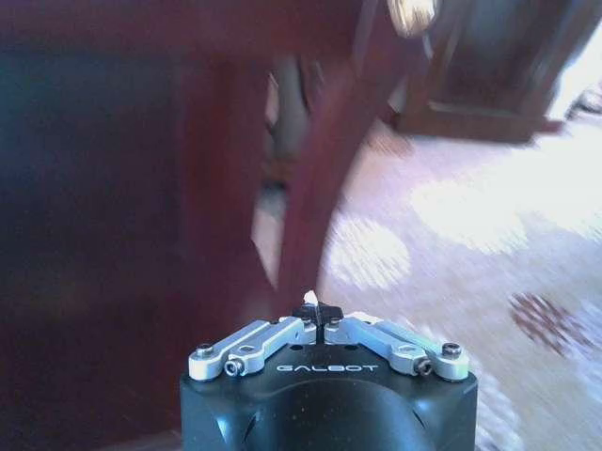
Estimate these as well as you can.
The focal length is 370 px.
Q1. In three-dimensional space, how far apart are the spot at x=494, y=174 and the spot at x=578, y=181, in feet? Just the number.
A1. 1.6

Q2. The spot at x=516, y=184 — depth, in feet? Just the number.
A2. 5.6

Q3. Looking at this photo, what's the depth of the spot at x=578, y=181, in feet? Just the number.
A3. 6.1

